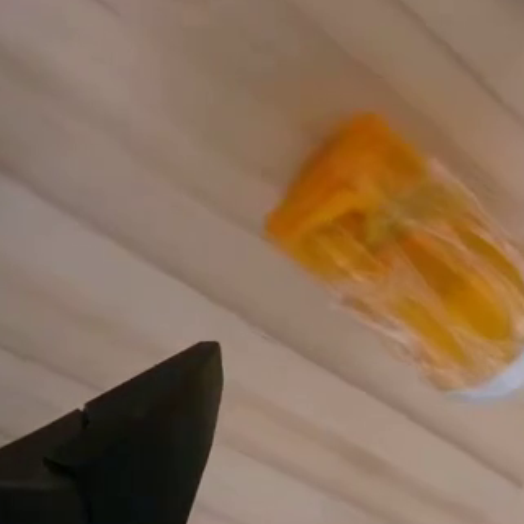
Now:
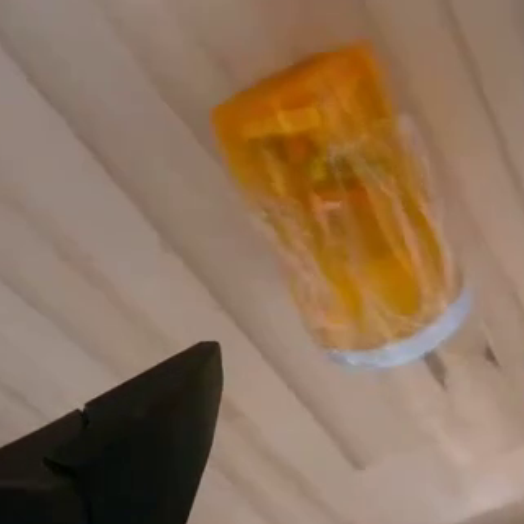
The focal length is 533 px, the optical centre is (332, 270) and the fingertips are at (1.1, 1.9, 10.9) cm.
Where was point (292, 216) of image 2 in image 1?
[363, 286]
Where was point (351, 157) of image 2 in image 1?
[395, 214]
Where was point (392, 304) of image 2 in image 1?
[484, 332]
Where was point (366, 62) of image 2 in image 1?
[380, 131]
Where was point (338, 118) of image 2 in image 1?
[374, 186]
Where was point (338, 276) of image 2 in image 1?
[425, 325]
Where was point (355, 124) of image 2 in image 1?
[390, 186]
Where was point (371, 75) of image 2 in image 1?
[391, 140]
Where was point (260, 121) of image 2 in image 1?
[307, 217]
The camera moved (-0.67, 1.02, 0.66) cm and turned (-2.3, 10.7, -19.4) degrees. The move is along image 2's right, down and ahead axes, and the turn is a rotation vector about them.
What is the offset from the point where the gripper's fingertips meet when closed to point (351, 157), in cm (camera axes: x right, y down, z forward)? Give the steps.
In image 1: (395, 214)
Lens distortion: small
Without the rotation = (395, 214) rotated by (2.3, -10.7, 19.4) degrees = (316, 201)
Parallax in y = 201 - 157 = 44 px
Pixels from centre = 201 - 270 = -69 px
Depth = (focal length × move down - pixels from centre × move ahead) / parallax = (533 × 1.02 - (-69) × 0.66) / 44 = (543.66 - (-45.54)) / 44 = 589.2 / 44 = 13.4 cm
Right of the camera = (x - centre x) × depth / focal length = (351 - 332) × 13.4 / 533 = 0.5 cm
Down from the camera = (y - centre y) × depth / focal length = (157 - 270) × 13.4 / 533 = -2.8 cm
From the fingertips = (right, down, depth) - fingertips = (0.5, -2.8, 13.4) - (1.1, 1.9, 10.9) = (-0.6, -4.7, 2.5) cm
If I closed now, would that point be between the fingertips? no
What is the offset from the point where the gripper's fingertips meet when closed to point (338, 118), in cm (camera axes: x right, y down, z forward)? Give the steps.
In image 1: (374, 186)
Lens distortion: small
Without the rotation = (374, 186) rotated by (2.3, -10.7, 19.4) degrees = (305, 167)
Parallax in y = 167 - 118 = 49 px
Pixels from centre = 167 - 270 = -103 px
Depth = (focal length × move down - pixels from centre × move ahead) / parallax = (533 × 1.02 - (-103) × 0.66) / 49 = (543.66 - (-67.98)) / 49 = 611.64 / 49 = 12.5 cm
Right of the camera = (x - centre x) × depth / focal length = (338 - 332) × 12.5 / 533 = 0.1 cm
Down from the camera = (y - centre y) × depth / focal length = (118 - 270) × 12.5 / 533 = -3.6 cm
From the fingertips = (right, down, depth) - fingertips = (0.1, -3.6, 12.5) - (1.1, 1.9, 10.9) = (-1.0, -5.5, 1.6) cm
If I closed now, would that point be between the fingertips? no
